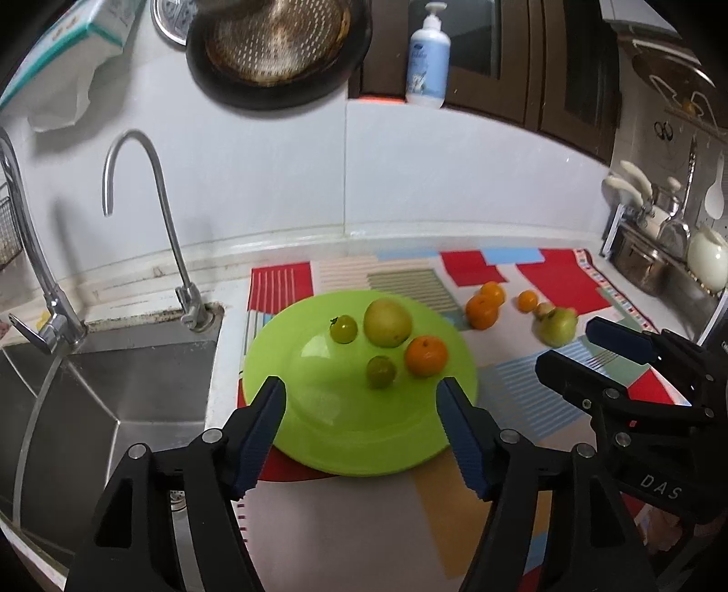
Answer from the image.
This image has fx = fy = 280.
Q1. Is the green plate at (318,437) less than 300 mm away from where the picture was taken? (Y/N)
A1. Y.

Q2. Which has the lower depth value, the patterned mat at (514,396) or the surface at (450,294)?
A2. patterned mat at (514,396)

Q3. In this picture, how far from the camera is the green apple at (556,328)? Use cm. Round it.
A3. 28

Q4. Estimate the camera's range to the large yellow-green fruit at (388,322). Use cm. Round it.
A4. 27

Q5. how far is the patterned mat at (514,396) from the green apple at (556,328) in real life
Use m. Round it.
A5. 0.11

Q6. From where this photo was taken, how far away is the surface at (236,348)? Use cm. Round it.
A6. 29

